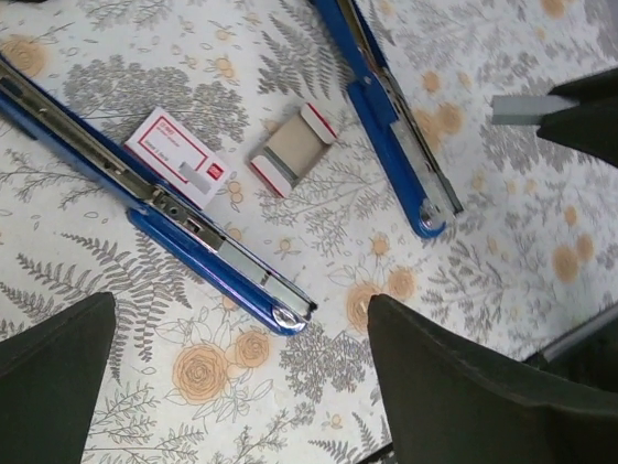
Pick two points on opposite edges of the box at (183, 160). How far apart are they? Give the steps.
Real size ≈ 6.7 cm
Opposite edges: (141, 125), (217, 189)
Size in the image = √((217 - 141)² + (189 - 125)²) = 99 px
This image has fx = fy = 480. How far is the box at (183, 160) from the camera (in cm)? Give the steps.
Distance from the camera = focal length × real size / size in the image = 480 × 6.7 / 99 = 32.5 cm
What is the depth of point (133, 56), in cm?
33.3
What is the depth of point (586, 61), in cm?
55.3
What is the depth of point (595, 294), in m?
0.506
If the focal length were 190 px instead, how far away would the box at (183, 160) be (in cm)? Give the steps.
Distance from the camera = focal length × real size / size in the image = 190 × 6.7 / 99 = 12.9 cm
